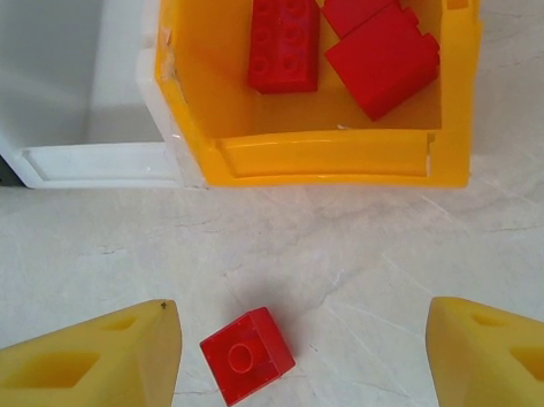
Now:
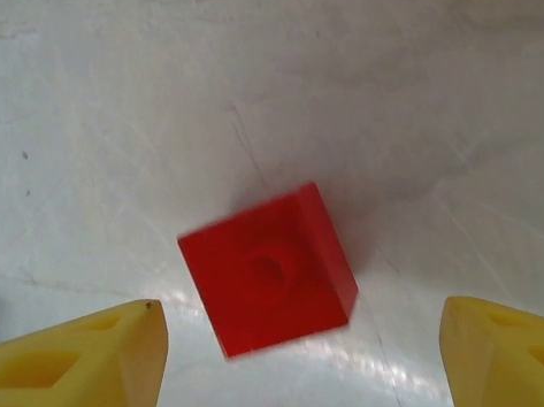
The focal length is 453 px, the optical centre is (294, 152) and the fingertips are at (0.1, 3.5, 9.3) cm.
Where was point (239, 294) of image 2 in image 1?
[230, 368]
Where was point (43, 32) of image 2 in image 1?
[128, 248]
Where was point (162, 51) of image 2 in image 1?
[188, 250]
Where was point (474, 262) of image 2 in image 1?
[351, 338]
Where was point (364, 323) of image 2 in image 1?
[304, 385]
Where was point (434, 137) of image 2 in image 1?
[320, 275]
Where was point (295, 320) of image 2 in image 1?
[257, 378]
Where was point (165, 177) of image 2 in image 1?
[192, 316]
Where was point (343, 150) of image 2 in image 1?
[279, 288]
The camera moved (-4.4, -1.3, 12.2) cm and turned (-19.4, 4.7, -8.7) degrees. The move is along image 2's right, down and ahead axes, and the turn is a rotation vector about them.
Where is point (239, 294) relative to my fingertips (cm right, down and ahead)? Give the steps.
Same point in image 1: (230, 368)
Lens distortion: small
Corrected for the turn = (230, 368) rotated by (19.4, -4.7, 8.7) degrees = (180, 189)
Parallax in y = 189 - 294 = -105 px
Pixels from centre = 189 - 152 = 37 px
Depth = (focal length * move down - pixels from centre * move ahead) / parallax = (453 * (-1.3) - 37 * 12.2) / (-105) = (-588.9 - 451.4) / (-105) = -1040.3 / (-105) = 9.9 cm
Right of the camera = (x - centre x) * depth / focal length = (239 - 294) * 9.9 / 453 = -1.2 cm
Down from the camera = (y - centre y) * depth / focal length = (294 - 152) * 9.9 / 453 = 3.1 cm
Offset = (right, down, depth) - fingertips = (-1.2, 3.1, 9.9) - (0.1, 3.5, 9.3) = (-1.3, -0.4, 0.6) cm
Is that point where the fingertips would close? maybe
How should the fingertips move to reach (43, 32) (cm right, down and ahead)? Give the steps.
Same point in image 1: (128, 248)
Lens distortion: small
Corrected for the turn = (128, 248) rotated by (19.4, -4.7, 8.7) degrees = (84, 64)
Parallax in x = 84 - 43 = 41 px
Pixels from centre = 84 - 294 = -210 px
Depth = (focal length * move right - pixels from centre * move ahead) / parallax = (453 * (-4.4) - (-210) * 12.2) / 41 = (-1993.2 - (-2562)) / 41 = 568.8 / 41 = 13.9 cm
Right of the camera = (x - centre x) * depth / focal length = (43 - 294) * 13.9 / 453 = -7.7 cm
Down from the camera = (y - centre y) * depth / focal length = (32 - 152) * 13.9 / 453 = -3.7 cm
Offset = (right, down, depth) - fingertips = (-7.7, -3.7, 13.9) - (0.1, 3.5, 9.3) = (-7.8, -7.2, 4.6) cm
Is that point where the fingertips would close? no
